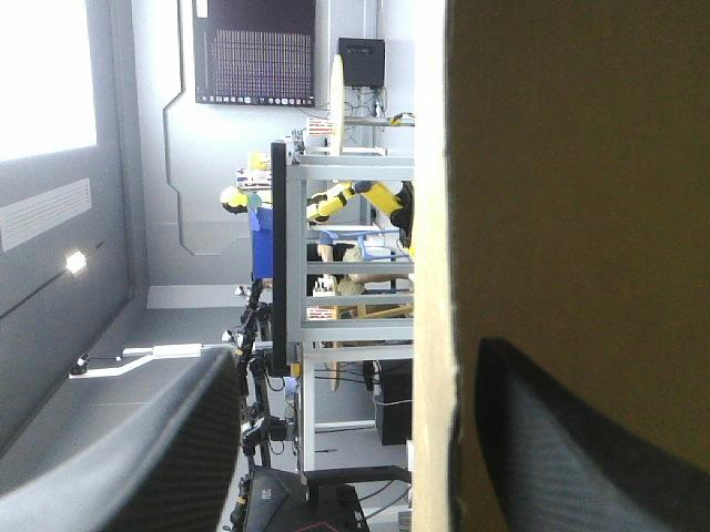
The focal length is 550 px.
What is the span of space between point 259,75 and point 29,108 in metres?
1.66

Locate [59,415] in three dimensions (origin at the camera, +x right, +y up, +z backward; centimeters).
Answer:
(-175.3, -106.5, -333.9)

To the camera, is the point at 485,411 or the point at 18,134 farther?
the point at 18,134

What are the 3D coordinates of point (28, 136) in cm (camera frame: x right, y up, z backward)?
(-192.6, 61.1, -331.6)

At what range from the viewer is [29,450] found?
121.65 inches

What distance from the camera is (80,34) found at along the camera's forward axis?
3858 mm

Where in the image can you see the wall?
(433, 278)

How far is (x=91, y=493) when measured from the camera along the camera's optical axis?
67 millimetres

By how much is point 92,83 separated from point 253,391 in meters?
3.06

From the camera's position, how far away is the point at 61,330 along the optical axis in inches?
142.45

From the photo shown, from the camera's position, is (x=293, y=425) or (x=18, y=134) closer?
(x=293, y=425)

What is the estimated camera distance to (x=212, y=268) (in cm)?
464.8

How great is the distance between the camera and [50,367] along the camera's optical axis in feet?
11.44

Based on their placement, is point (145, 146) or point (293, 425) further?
point (145, 146)

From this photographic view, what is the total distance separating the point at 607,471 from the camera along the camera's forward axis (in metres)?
0.07

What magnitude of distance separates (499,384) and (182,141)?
4.60m

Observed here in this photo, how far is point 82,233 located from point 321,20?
2419mm

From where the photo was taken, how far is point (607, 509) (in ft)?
0.21
